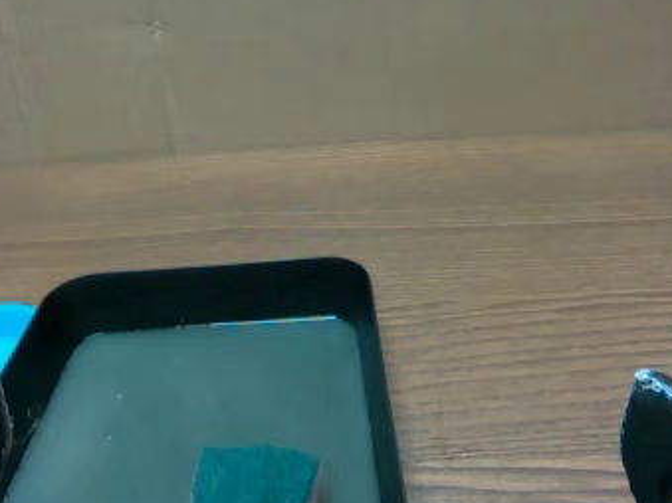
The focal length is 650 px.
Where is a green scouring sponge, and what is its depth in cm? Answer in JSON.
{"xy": [252, 480], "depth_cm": 26.0}
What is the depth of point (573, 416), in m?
0.313
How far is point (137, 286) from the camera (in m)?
0.384
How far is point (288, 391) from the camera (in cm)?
34.2
